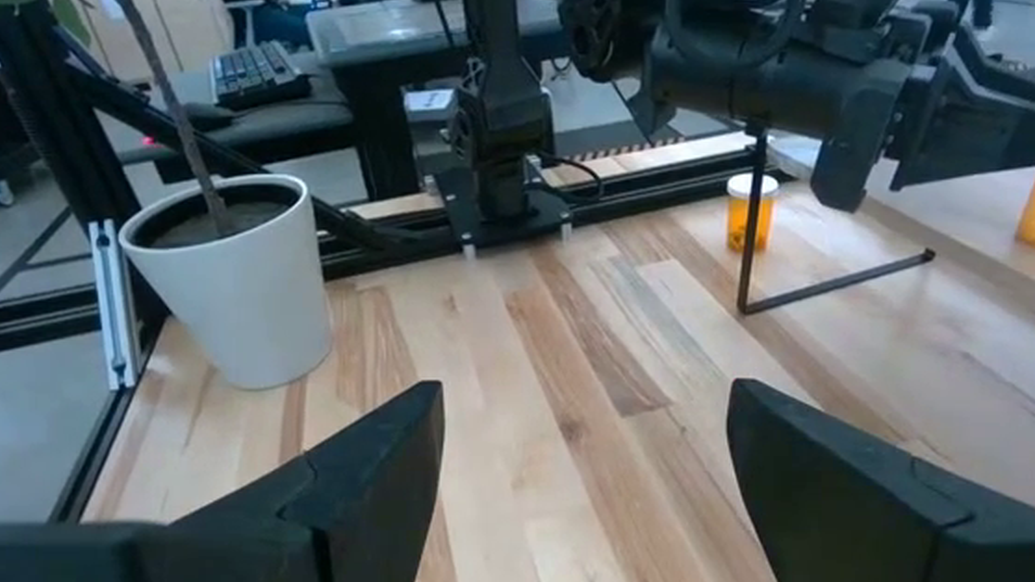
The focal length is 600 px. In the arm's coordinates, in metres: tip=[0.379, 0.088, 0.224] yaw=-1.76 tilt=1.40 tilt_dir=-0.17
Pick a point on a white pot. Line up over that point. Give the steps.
White pot: at (238, 284)
Where the gripper would land: below the picture
Gap right in the picture ≈ -0.237 m
Gap up in the picture ≈ 0.291 m
Picture right, in the arm's axes = (cos(yaw), sin(yaw)) = (cos(-1.76), sin(-1.76)) = (-0.188, -0.982)
Picture up, in the arm's axes = (-sin(yaw), cos(yaw)) = (0.982, -0.188)
Move = gap right * picture right + gap up * picture up = -0.237 * (-0.188, -0.982) + 0.291 * (0.982, -0.188) = (0.330, 0.178) m
Goal = tip + move = (0.379, 0.088) + (0.330, 0.178) = (0.709, 0.266) m
Length of the move = sqrt(0.330^2 + 0.178^2) = 0.375 m
Lined up already (within 0.02 m)? 0.375 >= 0.02, so no
